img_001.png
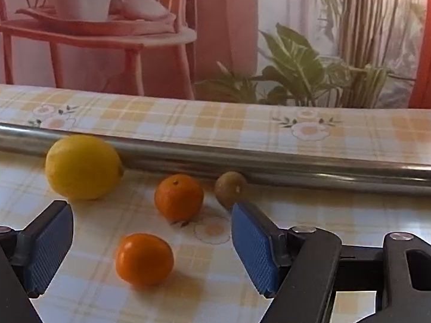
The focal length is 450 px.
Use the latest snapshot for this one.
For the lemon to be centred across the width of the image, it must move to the right.
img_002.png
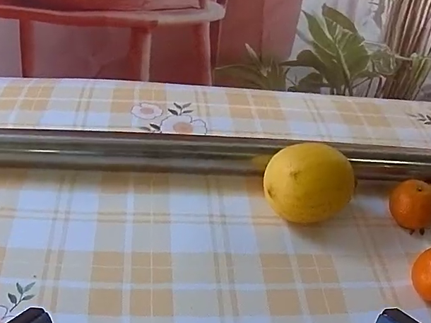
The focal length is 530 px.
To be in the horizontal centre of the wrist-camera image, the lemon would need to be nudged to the left.
